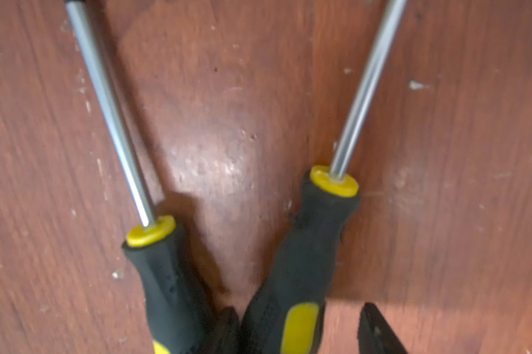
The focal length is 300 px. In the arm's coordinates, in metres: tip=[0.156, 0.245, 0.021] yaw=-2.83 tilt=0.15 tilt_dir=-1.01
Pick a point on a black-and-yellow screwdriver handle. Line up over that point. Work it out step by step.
Black-and-yellow screwdriver handle: pixel (180, 319)
Spot straight below the gripper: (308, 324)
Gap right in the picture ≈ -0.042 m
Gap up in the picture ≈ 0.001 m
Picture right, in the arm's axes = (cos(yaw), sin(yaw)) = (cos(-2.83), sin(-2.83)) = (-0.952, -0.307)
Picture up, in the arm's axes = (-sin(yaw), cos(yaw)) = (0.307, -0.952)
Move = gap right × picture right + gap up × picture up = -0.042 × (-0.952, -0.307) + 0.001 × (0.307, -0.952) = (0.040, 0.012) m
Target = tip + move = (0.156, 0.245) + (0.040, 0.012) = (0.196, 0.257) m
Distance to move = √(0.040² + 0.012²) = 0.042 m
Already lined up (within 0.02 m)? 0.042 ≥ 0.02, so no
